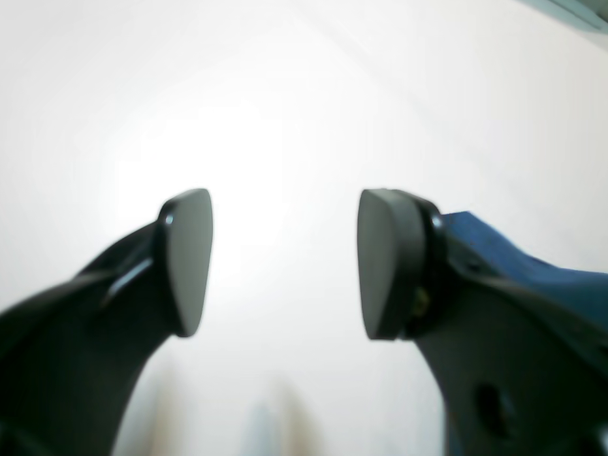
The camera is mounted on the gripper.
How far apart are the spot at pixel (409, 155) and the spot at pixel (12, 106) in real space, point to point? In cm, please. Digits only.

25.0

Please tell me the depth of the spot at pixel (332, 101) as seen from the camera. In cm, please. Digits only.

26.8

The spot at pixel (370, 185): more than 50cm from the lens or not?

no

